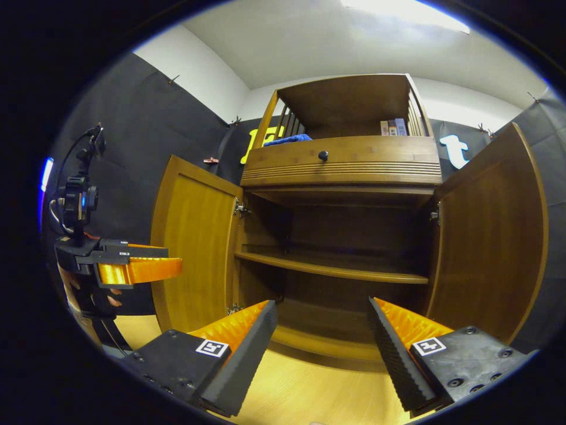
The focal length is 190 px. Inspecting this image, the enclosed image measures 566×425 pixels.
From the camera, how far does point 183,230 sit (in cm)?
41.5

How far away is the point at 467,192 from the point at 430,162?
0.20m

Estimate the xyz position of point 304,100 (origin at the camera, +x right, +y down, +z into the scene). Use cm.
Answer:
(7.8, -64.8, 80.9)

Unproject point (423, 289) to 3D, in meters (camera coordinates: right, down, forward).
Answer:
(0.330, 0.217, 0.331)

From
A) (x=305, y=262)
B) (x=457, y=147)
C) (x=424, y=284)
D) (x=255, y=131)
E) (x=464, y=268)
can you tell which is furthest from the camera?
(x=255, y=131)

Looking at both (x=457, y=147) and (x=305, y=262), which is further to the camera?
(x=457, y=147)

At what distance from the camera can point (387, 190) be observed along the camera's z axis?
15.31 inches

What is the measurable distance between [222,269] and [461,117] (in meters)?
1.77

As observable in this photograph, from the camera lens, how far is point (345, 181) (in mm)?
442

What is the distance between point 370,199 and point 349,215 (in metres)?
0.30

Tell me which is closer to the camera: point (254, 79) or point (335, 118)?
point (335, 118)

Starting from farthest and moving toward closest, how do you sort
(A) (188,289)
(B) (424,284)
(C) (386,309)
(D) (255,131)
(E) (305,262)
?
1. (D) (255,131)
2. (E) (305,262)
3. (A) (188,289)
4. (B) (424,284)
5. (C) (386,309)

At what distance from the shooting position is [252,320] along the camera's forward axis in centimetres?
11.2

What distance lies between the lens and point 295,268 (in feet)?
1.50

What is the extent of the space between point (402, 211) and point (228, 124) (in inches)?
58.96

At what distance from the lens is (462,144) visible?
66.6cm

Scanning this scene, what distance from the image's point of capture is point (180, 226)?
0.41 meters

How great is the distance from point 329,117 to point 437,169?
2.481 feet

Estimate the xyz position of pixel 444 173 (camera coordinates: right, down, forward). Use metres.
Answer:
(0.842, -0.248, 0.714)

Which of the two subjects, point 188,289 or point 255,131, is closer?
point 188,289

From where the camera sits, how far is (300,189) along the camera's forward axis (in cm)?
51.4

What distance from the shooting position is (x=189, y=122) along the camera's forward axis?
3.479 feet

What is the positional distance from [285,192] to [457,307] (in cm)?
52.7
